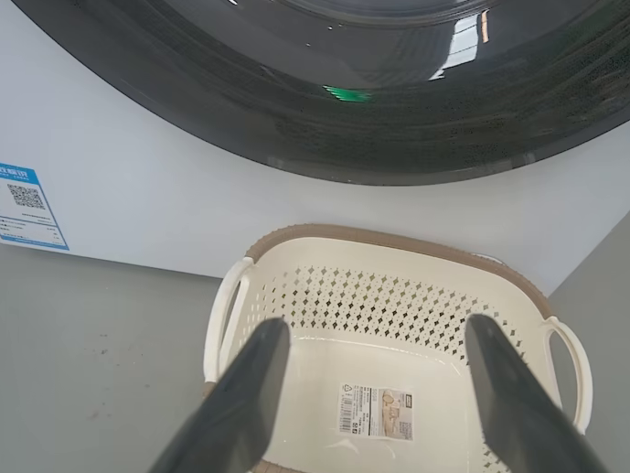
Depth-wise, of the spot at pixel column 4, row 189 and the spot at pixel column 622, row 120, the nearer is the spot at pixel column 622, row 120.
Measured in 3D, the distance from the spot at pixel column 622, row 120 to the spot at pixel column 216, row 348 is 0.310m.
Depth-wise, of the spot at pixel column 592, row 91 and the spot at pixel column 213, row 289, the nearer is the spot at pixel column 592, row 91.
